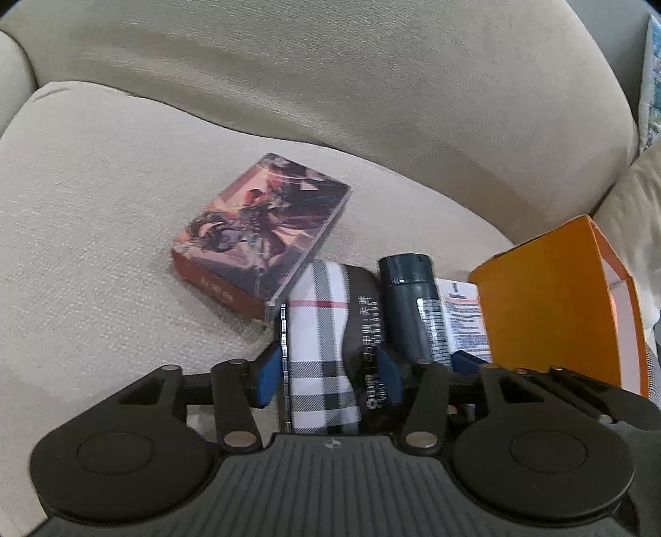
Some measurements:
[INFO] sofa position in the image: column 103, row 215
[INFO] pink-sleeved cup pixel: not visible
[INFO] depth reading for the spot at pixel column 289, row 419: 121 mm
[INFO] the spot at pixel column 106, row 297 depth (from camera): 120 mm
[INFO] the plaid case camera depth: 135 mm
